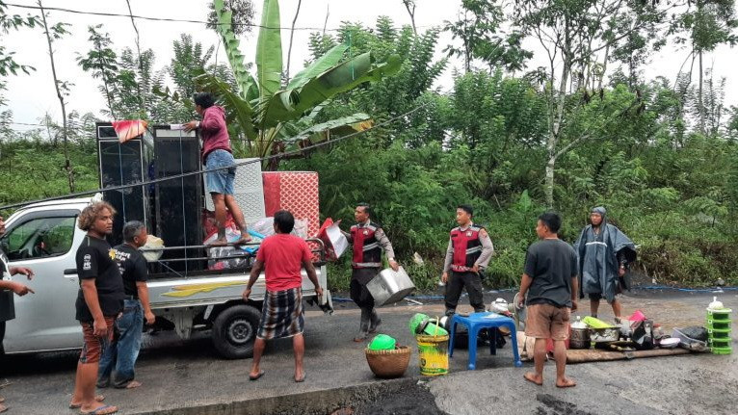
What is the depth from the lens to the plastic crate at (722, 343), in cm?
642.6
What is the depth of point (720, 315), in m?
6.281
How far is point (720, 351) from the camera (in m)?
6.426
